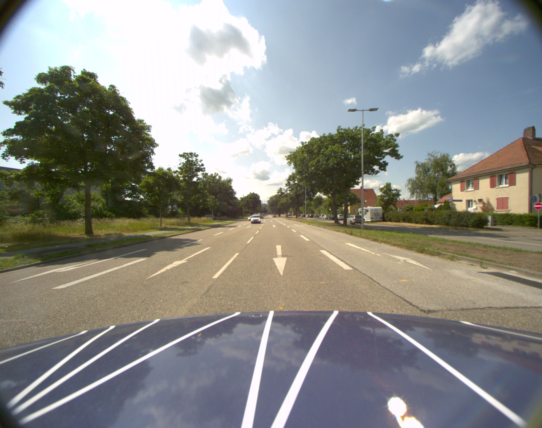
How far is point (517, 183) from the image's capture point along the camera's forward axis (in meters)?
20.5

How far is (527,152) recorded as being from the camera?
2103 cm

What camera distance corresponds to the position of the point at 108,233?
16945 millimetres

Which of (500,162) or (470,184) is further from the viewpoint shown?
(470,184)

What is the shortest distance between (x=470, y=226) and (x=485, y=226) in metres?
0.96

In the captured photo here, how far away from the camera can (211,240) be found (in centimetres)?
1377

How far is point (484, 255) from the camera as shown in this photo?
648 centimetres

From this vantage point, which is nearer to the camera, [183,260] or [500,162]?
[183,260]

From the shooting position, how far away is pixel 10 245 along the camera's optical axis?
35.6 ft

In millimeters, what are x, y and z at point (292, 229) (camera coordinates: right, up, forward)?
(2294, -1453, 21004)

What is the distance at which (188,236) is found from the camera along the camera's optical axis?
54.4 feet

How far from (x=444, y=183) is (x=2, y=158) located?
2118 inches

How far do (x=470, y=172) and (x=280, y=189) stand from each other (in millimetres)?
41518

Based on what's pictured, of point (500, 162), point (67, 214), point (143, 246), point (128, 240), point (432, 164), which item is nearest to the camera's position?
point (143, 246)

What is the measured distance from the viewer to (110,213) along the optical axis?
29.3 meters

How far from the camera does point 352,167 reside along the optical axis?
716 inches

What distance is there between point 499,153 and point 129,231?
44.3 meters

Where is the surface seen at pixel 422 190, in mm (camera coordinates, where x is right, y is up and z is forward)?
(30309, 5085, 38411)

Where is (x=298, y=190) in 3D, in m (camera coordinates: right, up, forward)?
(8.12, 8.00, 59.18)

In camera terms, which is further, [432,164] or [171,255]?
[432,164]

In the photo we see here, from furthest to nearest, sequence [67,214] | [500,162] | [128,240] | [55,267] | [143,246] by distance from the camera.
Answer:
1. [67,214]
2. [500,162]
3. [128,240]
4. [143,246]
5. [55,267]

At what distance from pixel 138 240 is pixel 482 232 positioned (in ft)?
92.7

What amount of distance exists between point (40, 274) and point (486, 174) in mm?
38376
